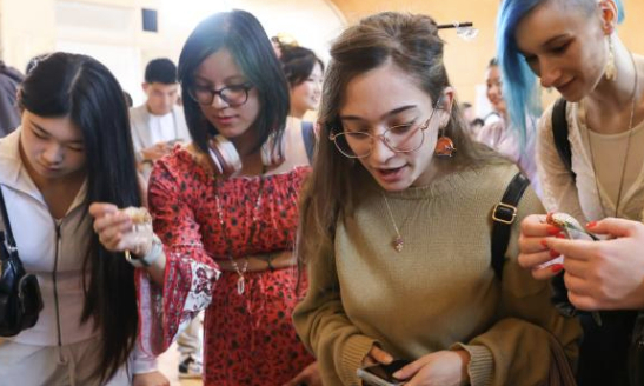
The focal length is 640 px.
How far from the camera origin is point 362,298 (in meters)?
1.24

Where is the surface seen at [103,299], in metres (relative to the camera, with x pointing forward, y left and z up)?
(1.67, 0.55, -0.27)

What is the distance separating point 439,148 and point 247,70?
20.7 inches

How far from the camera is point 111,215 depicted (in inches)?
55.7

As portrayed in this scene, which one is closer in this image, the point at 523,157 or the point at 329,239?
the point at 329,239

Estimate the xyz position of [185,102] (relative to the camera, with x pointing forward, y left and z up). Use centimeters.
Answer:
(159, 33, 22)

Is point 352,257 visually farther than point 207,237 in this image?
No

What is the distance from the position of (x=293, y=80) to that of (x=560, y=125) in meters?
1.90

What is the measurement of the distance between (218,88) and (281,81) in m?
0.17

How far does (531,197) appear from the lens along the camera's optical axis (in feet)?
3.93

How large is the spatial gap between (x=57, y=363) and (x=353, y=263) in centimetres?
89

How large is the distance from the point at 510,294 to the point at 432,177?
27 centimetres

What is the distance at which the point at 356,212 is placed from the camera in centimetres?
130

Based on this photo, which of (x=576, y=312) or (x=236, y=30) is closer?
(x=576, y=312)

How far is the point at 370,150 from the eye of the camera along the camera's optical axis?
1187 millimetres

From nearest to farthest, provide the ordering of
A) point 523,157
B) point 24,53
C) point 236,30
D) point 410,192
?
1. point 410,192
2. point 236,30
3. point 523,157
4. point 24,53

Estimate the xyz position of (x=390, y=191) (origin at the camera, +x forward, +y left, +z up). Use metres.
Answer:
(1.28, -0.14, 0.00)

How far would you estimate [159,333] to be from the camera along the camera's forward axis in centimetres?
160

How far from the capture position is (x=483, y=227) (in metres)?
1.18

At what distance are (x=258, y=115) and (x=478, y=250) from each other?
672mm

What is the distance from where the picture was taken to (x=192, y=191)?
158cm

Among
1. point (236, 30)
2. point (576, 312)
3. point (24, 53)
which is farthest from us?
point (24, 53)

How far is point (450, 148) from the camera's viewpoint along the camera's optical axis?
1.26m
